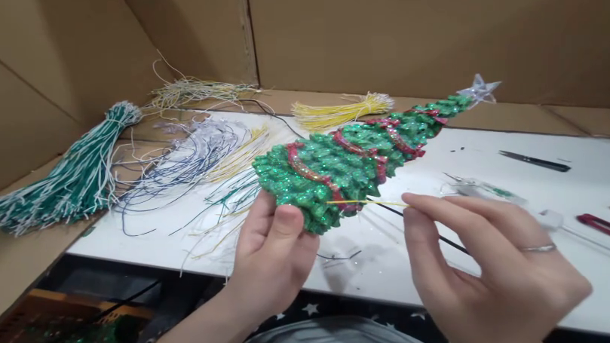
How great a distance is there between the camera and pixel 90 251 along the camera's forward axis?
10.63 inches

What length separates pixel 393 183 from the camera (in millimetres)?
381

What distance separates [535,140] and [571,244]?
1.021ft

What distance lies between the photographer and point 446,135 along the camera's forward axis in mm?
494

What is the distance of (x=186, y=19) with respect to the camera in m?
0.49

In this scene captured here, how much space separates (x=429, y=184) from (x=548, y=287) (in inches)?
11.03

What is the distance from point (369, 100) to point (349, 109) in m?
0.07

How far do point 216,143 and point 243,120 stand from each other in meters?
0.11

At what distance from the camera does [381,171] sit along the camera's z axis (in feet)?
0.55

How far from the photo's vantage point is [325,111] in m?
0.49

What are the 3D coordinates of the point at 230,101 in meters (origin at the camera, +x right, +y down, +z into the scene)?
(-0.180, -0.228, 0.558)

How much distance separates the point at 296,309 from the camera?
385mm

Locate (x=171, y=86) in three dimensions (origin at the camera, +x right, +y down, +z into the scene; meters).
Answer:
(-0.349, -0.295, 0.592)

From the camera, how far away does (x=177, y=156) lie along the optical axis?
0.40 meters

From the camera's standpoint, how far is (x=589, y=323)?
0.24m

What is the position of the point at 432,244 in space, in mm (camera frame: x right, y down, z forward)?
(74, 56, 147)
